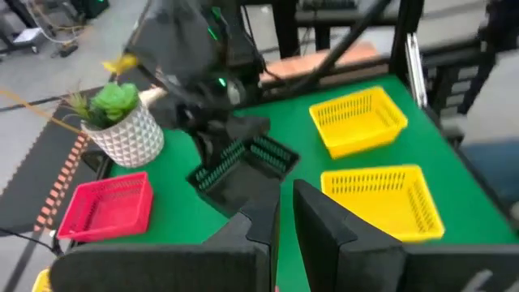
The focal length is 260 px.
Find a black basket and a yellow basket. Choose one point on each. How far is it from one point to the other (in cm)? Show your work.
Black basket: pixel (258, 161), depth ≈ 45.3 cm
Yellow basket: pixel (359, 120), depth ≈ 56.8 cm
Gap in the image plane ≈ 23.3 cm
Depth gap = 56.8 - 45.3 = 11.5 cm
Distance = √(gap in the image plane² + depth gap²) = √(23.3² + 11.5²) = 26.0 cm
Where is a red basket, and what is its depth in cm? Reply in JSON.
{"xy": [107, 214], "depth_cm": 52.8}
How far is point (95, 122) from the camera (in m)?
0.52
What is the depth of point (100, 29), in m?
3.56
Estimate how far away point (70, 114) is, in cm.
232.7
